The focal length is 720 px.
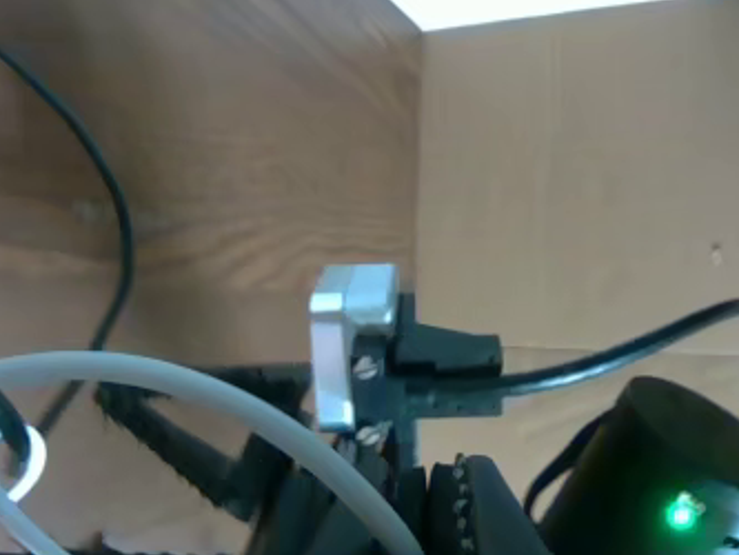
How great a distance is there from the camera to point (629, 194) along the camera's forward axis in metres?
0.811

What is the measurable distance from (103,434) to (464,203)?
0.551 m

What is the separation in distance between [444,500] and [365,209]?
72.4 centimetres

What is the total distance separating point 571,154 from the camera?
0.841 metres

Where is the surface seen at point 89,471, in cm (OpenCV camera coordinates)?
(-17.0, 11.8, 46.2)

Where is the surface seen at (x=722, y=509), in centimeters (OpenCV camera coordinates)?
(9.1, 6.0, 18.2)

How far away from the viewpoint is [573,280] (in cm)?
83.9

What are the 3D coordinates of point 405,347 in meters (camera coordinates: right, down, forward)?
(0.010, 0.018, 0.194)

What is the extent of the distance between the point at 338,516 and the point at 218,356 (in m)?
0.508

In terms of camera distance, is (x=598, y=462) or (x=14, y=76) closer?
(x=598, y=462)

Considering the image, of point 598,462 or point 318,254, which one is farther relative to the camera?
point 318,254

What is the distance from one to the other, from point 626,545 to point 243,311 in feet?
1.449

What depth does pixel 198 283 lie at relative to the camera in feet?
1.802

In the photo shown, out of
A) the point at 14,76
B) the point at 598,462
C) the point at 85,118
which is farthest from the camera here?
the point at 85,118

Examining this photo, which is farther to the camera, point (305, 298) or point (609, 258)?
point (609, 258)

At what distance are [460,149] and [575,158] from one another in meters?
0.147

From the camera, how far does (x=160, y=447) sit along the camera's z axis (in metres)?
0.286

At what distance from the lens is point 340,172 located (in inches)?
29.25

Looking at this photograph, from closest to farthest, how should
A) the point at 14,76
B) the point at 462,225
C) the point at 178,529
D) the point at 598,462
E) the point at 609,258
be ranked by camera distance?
the point at 598,462 < the point at 14,76 < the point at 178,529 < the point at 609,258 < the point at 462,225

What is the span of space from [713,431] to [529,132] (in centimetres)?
69.5

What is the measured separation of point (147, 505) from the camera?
506 mm

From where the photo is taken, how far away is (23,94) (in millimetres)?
411

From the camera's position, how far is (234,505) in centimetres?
28.8
